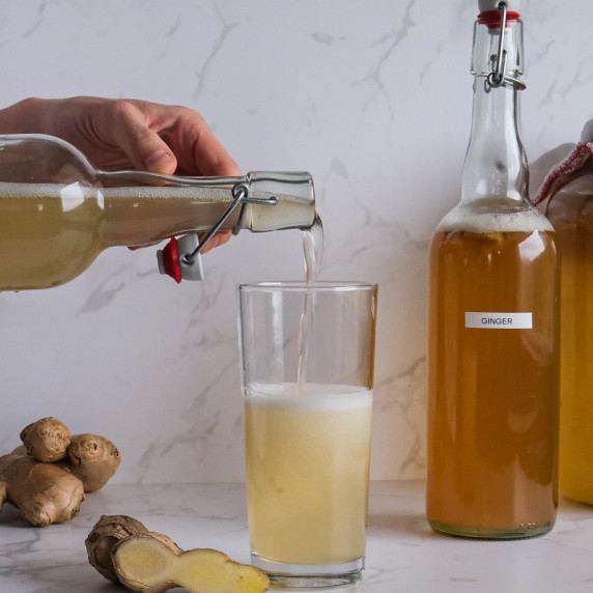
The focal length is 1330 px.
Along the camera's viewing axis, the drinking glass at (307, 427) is 66.5 centimetres out.
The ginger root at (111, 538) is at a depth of 67.2 centimetres.
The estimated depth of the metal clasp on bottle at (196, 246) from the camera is 67.6 centimetres.
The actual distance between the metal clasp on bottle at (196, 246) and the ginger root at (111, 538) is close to 15.4 centimetres.
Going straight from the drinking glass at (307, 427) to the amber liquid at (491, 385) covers 13.9 centimetres.
